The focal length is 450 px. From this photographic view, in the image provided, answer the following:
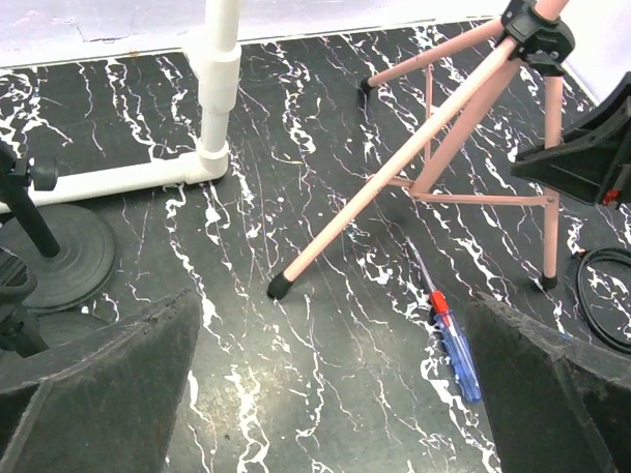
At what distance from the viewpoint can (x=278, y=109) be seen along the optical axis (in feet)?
1.94

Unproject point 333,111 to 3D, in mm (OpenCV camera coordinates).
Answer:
(25, -170, 611)

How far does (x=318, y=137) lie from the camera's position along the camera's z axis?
58.4 cm

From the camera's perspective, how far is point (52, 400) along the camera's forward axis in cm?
7.5

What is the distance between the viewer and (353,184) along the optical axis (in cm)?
55.8

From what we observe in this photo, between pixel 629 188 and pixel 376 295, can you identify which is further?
pixel 376 295

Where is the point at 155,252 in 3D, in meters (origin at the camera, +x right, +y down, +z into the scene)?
(-0.162, 0.016, 0.464)

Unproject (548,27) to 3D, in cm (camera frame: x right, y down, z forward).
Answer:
(16.9, -15.2, 31.6)

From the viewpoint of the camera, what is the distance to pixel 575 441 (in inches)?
3.07

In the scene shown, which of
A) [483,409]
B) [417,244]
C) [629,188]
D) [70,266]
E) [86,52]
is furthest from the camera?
[86,52]

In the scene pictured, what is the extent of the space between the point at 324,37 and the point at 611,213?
0.50 metres

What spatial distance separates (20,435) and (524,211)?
62.6 cm

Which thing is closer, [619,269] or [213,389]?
[213,389]

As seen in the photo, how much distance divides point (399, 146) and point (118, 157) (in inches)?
13.70

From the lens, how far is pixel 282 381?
426 mm

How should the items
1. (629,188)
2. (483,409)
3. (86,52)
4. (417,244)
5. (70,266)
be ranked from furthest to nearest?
(86,52) → (417,244) → (483,409) → (70,266) → (629,188)

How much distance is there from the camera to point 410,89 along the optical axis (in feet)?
2.19

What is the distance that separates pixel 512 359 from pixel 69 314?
405 mm

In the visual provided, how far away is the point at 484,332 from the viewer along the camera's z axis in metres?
0.13

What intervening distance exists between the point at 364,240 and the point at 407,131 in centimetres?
19.5

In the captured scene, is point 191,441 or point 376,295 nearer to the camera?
point 191,441

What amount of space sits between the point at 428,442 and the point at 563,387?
389 mm

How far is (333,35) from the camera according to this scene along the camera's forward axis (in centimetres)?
68.9
